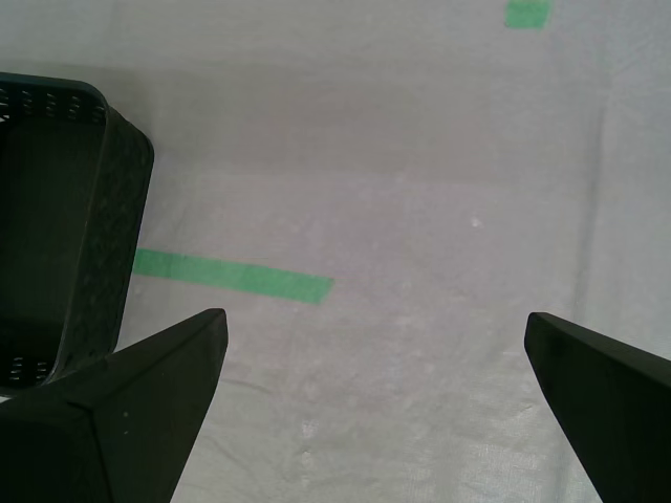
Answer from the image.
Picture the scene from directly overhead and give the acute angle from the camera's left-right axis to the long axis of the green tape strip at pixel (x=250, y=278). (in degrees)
9
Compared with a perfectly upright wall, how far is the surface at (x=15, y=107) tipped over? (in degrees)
5
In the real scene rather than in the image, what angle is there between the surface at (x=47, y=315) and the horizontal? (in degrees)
1
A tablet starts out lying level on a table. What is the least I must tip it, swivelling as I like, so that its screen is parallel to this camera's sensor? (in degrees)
9
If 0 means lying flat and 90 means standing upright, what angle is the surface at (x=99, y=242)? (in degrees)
84
